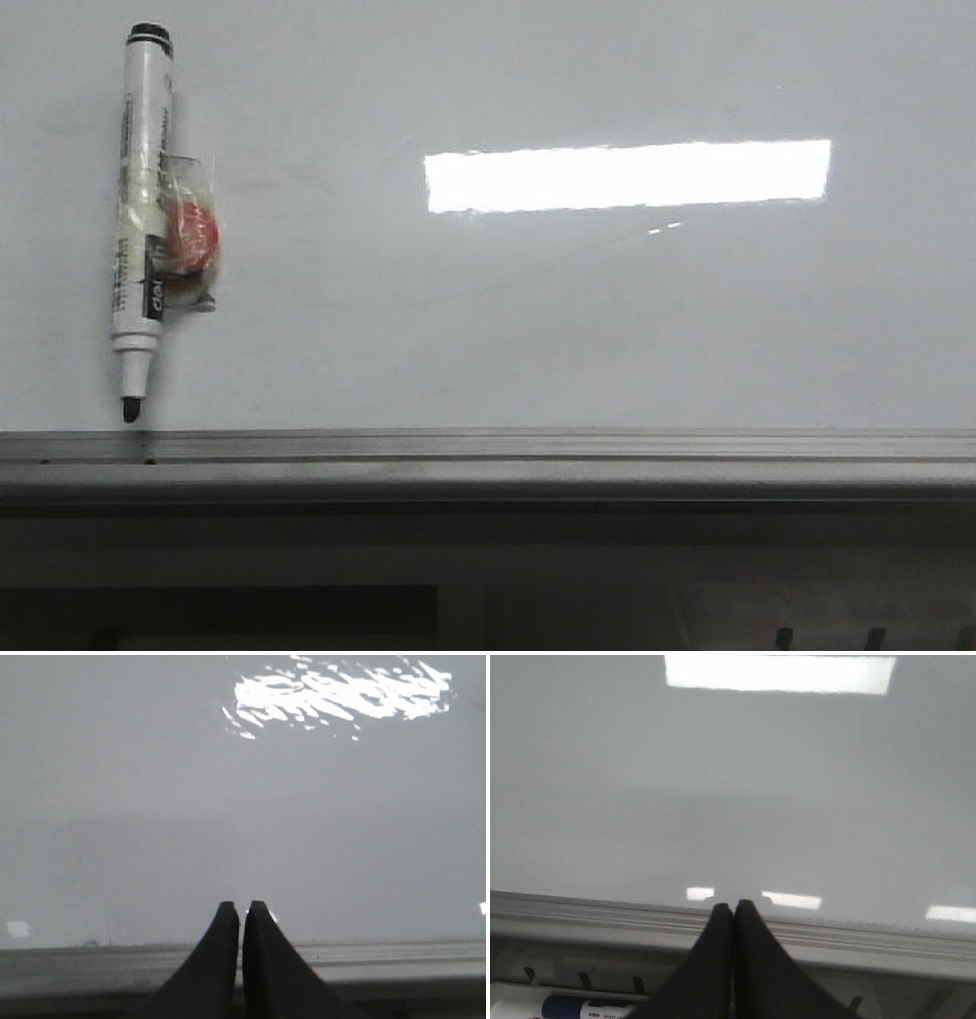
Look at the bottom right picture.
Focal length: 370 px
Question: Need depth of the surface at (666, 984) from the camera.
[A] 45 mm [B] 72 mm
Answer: B

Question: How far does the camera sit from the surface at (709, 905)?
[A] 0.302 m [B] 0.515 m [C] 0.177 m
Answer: C

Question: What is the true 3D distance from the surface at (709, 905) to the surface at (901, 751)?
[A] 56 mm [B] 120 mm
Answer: B

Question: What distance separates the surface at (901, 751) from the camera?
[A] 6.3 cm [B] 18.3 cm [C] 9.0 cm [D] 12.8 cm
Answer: B

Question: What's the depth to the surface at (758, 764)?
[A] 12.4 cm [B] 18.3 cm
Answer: B

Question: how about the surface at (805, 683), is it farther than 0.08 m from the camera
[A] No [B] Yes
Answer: B

